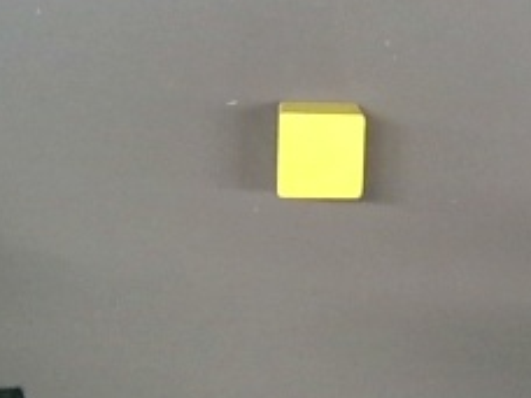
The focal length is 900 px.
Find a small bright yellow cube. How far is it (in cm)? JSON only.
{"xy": [320, 133], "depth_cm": 51.9}
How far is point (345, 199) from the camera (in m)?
0.570
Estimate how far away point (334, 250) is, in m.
0.573
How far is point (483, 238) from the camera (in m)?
0.575
